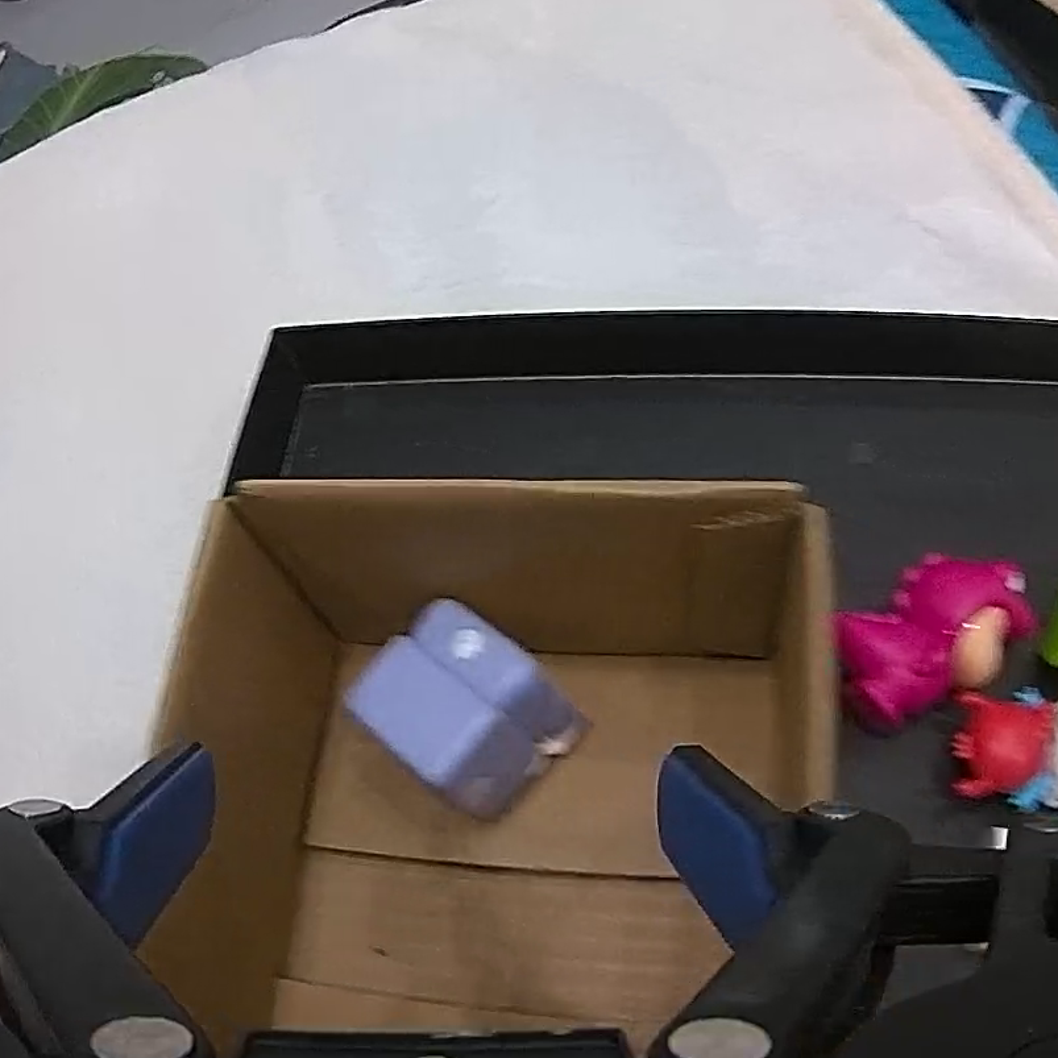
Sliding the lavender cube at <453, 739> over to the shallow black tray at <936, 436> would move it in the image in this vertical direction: up.
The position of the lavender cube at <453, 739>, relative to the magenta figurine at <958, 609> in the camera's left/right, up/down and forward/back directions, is 6in to the left, 1in down and 0in back.
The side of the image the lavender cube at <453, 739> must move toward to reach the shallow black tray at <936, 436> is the right.
